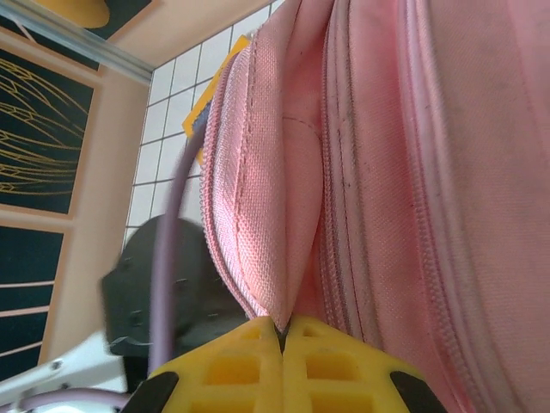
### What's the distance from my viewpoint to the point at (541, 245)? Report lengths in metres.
Estimated at 0.107 metres.

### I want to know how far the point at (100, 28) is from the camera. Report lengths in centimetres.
The point at (100, 28) sits about 75.3 centimetres away.

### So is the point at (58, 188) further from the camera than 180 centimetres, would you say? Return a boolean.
False

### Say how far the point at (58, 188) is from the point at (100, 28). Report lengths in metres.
About 0.367 metres, straight-line.

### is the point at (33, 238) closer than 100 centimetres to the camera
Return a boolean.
True

